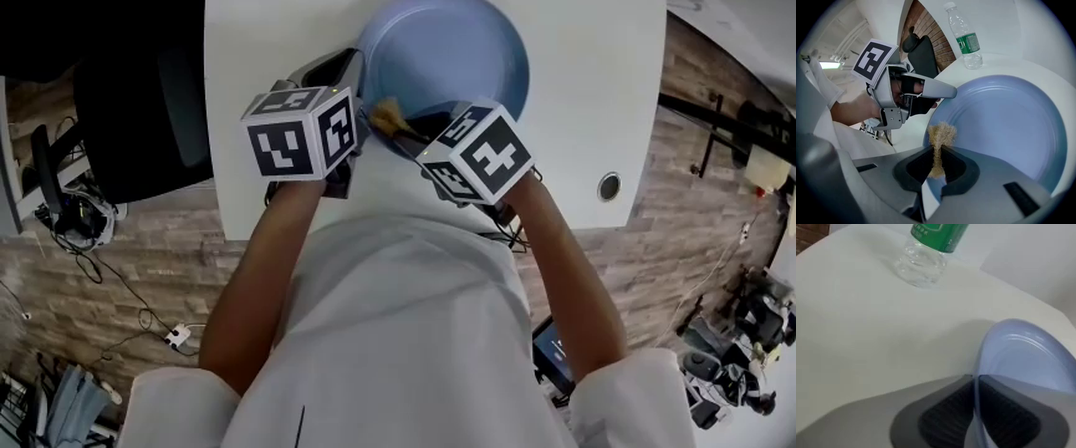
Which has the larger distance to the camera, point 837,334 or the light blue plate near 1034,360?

the light blue plate near 1034,360

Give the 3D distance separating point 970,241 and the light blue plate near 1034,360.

about 12 in

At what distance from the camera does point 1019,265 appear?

about 20 in

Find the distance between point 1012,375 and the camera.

about 6 in

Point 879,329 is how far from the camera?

about 6 in

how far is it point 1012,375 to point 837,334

about 7 in

